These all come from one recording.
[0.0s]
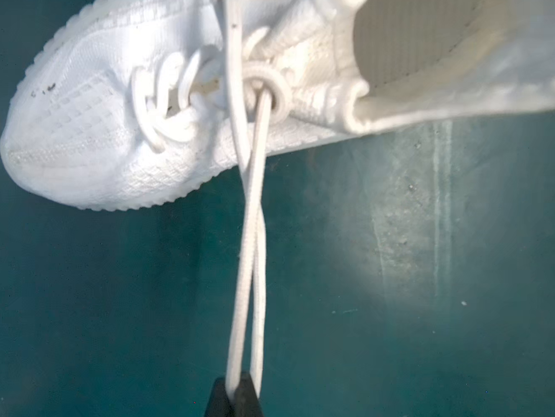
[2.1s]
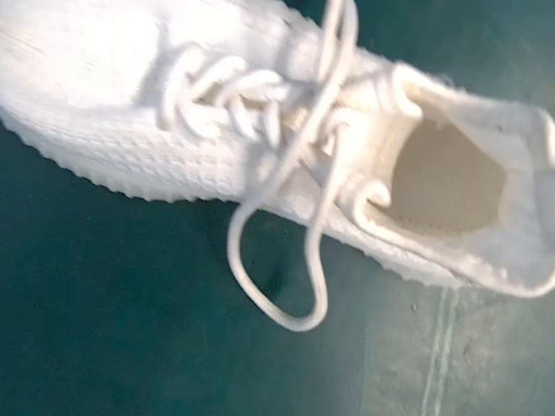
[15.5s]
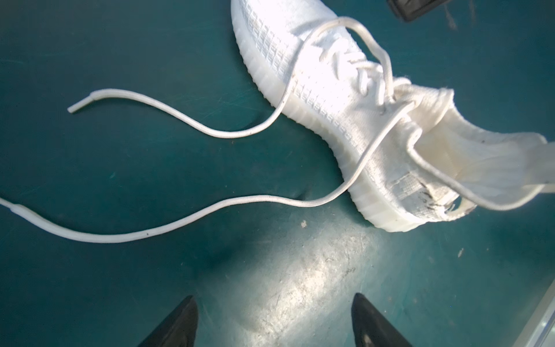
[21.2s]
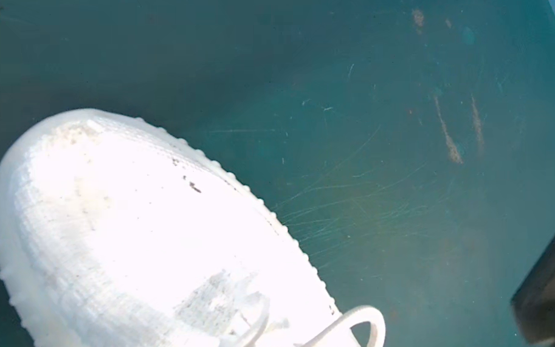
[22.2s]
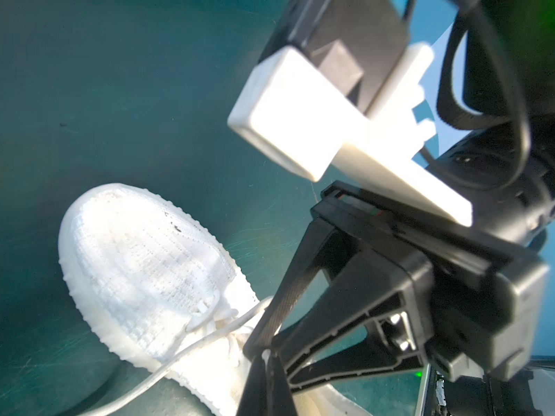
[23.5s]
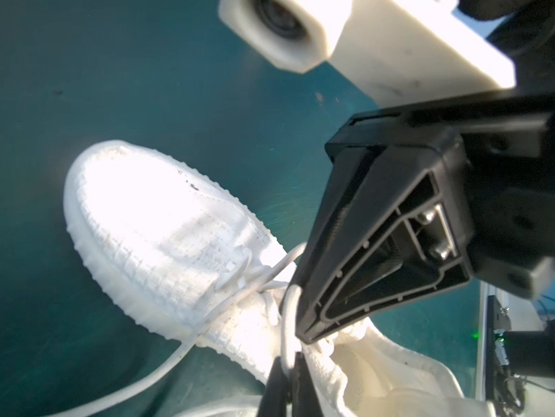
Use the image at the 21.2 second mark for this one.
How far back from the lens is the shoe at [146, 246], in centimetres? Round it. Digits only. 15
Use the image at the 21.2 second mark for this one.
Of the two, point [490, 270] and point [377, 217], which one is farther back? point [490, 270]
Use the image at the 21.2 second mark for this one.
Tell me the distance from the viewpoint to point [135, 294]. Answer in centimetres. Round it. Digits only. 14
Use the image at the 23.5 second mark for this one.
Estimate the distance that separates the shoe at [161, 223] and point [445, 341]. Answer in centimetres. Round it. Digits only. 37
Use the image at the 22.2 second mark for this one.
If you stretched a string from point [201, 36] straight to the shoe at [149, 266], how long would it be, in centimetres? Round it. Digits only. 24
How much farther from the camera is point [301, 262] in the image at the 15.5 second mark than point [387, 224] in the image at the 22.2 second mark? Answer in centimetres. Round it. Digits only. 6
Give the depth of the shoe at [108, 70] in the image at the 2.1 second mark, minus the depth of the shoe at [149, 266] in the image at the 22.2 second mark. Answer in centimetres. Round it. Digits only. 5
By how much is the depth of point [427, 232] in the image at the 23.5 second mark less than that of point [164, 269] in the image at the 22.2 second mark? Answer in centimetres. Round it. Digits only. 5
